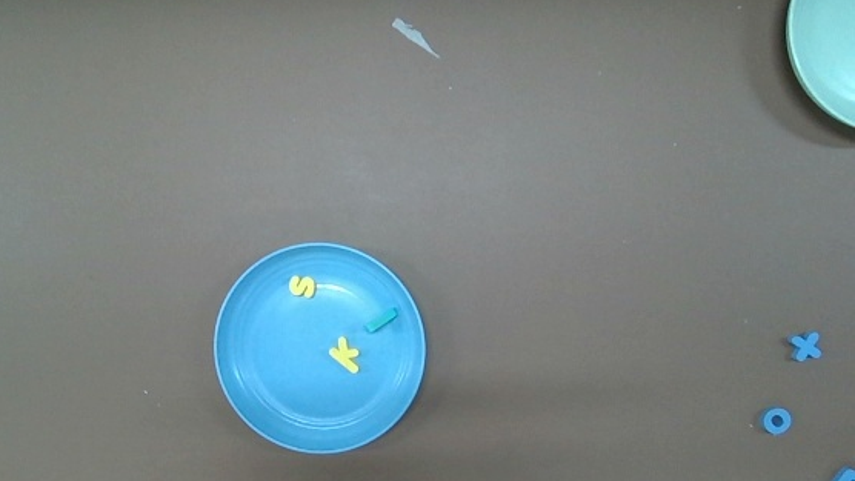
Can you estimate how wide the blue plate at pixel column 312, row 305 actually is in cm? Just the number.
19.8
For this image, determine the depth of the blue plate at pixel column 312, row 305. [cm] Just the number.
57.0
